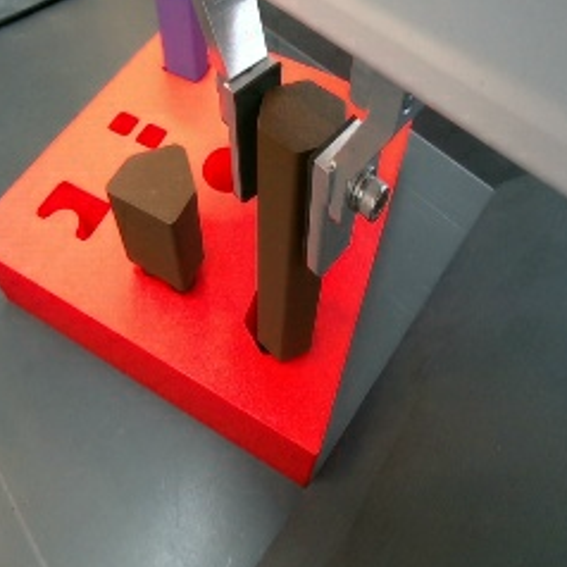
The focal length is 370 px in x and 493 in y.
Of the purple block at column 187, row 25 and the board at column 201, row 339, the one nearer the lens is the board.
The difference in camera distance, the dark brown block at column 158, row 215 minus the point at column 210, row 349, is -28 millimetres.
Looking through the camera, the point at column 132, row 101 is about 285 millimetres away.
